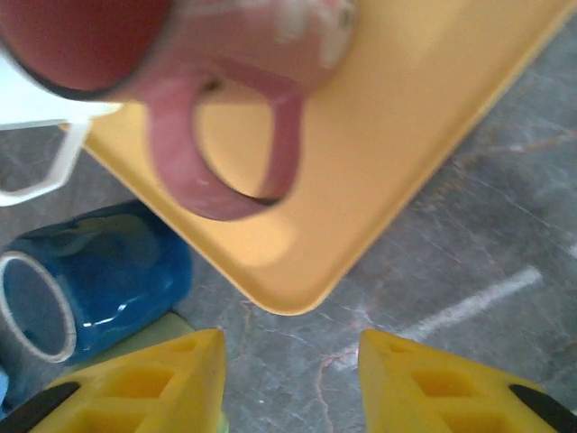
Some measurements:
Q1. Is the yellow tray near 427,67 on the gripper's right or left side?
A) right
B) left
A1. A

Q2. Looking through the gripper camera, what's the vertical distance between the gripper's aim line and the yellow tray near 427,67?
A) up: 6 cm
B) down: 6 cm
A2. A

Q3. How far does the camera sit from the glossy dark blue mug near 87,280?
A) 13 cm
B) 9 cm
C) 27 cm
D) 19 cm
A3. D

Q4. How far away along the pointing direction is the yellow tray near 427,67 from the gripper fingertips?
A) 7 cm
B) 10 cm
A4. B

Q5. Estimate the left/right move needed to align the gripper with the glossy dark blue mug near 87,280.
A) left: 11 cm
B) right: 11 cm
A5. A

